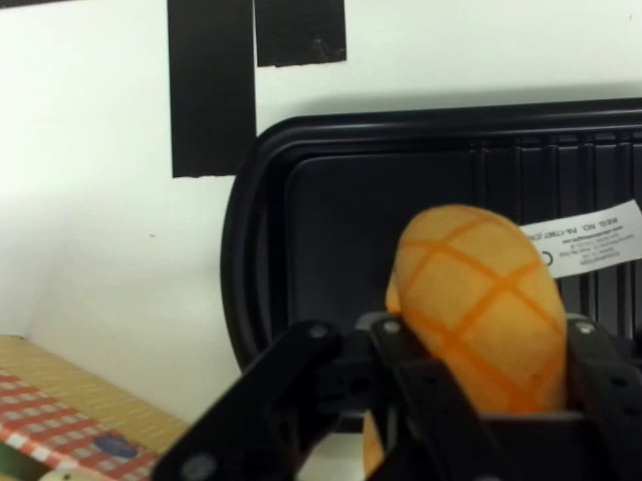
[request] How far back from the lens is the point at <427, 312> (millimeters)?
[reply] 126
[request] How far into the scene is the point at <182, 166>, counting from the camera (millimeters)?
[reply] 288
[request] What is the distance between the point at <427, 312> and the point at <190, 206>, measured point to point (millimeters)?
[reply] 195
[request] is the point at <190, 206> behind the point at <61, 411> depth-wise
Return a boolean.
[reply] True
